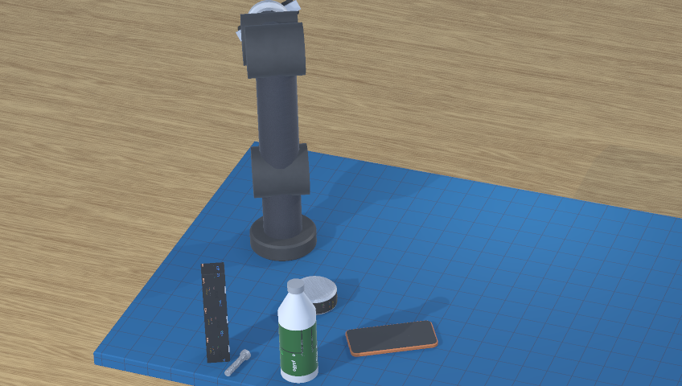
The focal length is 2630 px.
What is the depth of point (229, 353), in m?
4.73
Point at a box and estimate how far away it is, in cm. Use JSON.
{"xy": [215, 312], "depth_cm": 468.1}
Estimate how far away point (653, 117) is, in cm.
700.1
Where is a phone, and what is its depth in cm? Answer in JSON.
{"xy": [391, 338], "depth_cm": 477.4}
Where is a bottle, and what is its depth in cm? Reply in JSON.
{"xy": [297, 334], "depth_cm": 462.6}
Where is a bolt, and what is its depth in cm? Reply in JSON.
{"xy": [238, 362], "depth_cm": 471.9}
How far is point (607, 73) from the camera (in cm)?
719.8
